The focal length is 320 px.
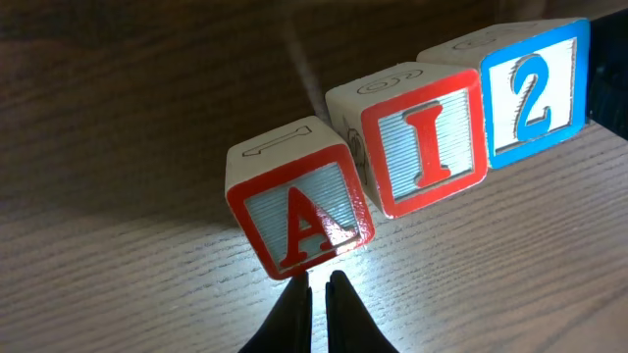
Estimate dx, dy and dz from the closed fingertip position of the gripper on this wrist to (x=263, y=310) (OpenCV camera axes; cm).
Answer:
(-1.9, 1.7, 2.5)

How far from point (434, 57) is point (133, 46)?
7.9 centimetres

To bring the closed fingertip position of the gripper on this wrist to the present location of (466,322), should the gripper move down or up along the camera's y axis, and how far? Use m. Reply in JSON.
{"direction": "down", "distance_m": 0.036}

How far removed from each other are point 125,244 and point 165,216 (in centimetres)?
1.6

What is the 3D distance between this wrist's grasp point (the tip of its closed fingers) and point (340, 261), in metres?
0.027

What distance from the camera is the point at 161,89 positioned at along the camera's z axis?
0.085 m

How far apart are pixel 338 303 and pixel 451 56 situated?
2.67 inches

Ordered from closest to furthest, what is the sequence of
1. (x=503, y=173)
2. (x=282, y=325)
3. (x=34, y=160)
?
(x=282, y=325) → (x=34, y=160) → (x=503, y=173)

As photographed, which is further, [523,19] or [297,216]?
[523,19]

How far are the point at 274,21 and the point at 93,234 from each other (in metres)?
0.082

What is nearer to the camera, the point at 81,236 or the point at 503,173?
the point at 81,236

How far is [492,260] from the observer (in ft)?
0.459

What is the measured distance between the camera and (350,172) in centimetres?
7.3

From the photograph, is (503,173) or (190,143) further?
(503,173)

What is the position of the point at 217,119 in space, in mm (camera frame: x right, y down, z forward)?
(-28, -16, 91)

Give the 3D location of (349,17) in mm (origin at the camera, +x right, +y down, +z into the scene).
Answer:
(9, -45, 89)

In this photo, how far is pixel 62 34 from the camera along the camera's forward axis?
0.247 feet

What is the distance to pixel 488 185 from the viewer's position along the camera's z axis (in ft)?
0.405

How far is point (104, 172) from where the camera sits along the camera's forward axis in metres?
0.089

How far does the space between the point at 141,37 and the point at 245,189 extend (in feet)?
0.158

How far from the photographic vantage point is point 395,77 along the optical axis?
8.4 centimetres

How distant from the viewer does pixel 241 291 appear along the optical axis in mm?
115

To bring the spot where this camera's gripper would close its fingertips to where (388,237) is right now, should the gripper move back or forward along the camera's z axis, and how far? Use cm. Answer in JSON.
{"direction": "forward", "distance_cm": 2.6}

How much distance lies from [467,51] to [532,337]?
169 millimetres

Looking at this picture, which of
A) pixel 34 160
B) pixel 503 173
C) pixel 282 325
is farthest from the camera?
pixel 503 173

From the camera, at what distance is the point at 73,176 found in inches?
3.44

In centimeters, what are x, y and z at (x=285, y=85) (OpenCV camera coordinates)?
(-0.9, -2.6, 9.2)
